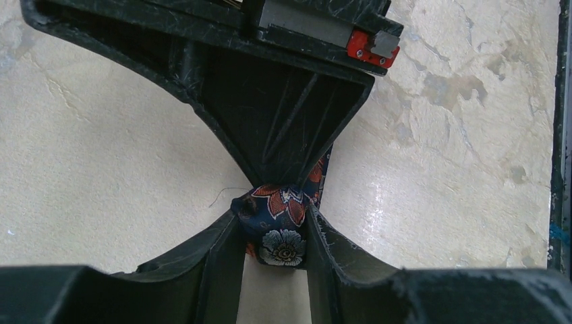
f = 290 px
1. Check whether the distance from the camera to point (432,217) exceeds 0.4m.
No
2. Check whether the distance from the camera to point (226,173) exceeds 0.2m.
No
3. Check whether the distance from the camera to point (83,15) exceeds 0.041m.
Yes
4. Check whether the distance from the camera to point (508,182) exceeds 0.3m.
No
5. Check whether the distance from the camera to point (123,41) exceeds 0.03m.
Yes
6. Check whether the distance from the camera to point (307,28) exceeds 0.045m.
Yes
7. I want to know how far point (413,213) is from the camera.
0.176m
